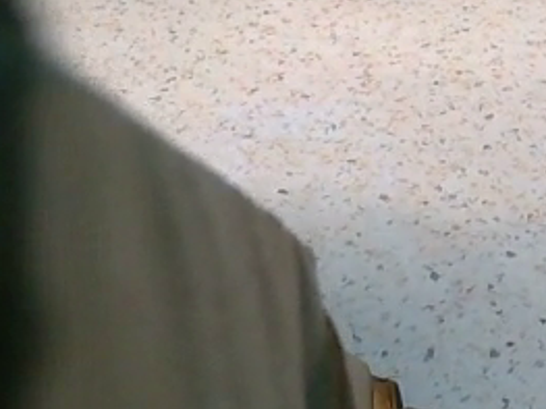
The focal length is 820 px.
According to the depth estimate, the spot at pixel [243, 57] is 38 cm from the camera.
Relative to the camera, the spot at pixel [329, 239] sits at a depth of 30 cm.
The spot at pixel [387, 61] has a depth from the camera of 37 cm.
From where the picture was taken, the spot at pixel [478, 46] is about 36 cm away.
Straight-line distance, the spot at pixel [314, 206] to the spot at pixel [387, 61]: 9 cm.
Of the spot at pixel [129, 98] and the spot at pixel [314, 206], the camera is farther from the spot at pixel [129, 98].
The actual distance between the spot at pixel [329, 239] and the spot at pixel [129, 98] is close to 13 cm.
